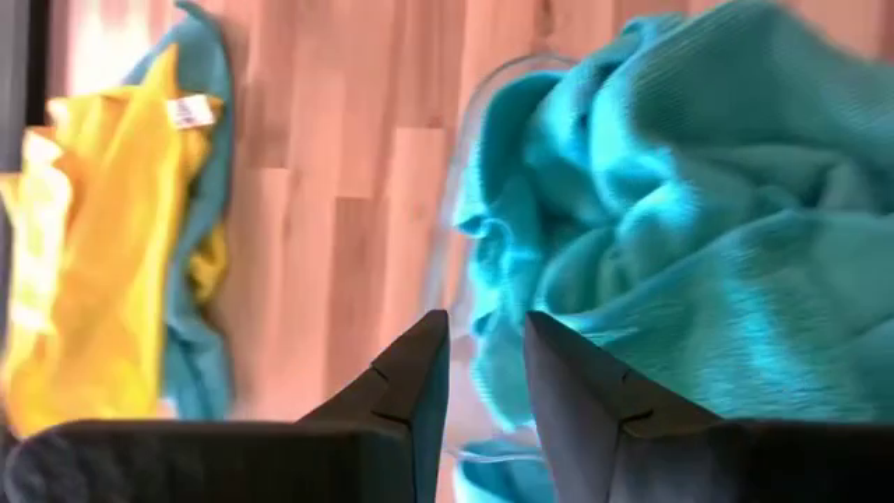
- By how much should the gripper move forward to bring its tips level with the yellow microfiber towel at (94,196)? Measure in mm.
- ~227 millimetres.
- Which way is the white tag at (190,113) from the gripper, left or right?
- Left.
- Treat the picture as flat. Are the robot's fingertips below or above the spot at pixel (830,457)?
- Above.
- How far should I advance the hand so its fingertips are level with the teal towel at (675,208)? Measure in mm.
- ~56 millimetres.
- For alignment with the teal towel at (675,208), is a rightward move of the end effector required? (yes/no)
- Yes.
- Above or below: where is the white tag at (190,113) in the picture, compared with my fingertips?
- Above.
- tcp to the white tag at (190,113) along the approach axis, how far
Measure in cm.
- ~24.4 centimetres.
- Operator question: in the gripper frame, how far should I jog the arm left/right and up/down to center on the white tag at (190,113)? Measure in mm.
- Left 200 millimetres; up 41 millimetres.
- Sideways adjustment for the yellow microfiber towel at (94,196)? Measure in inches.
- Left 10.8 inches.
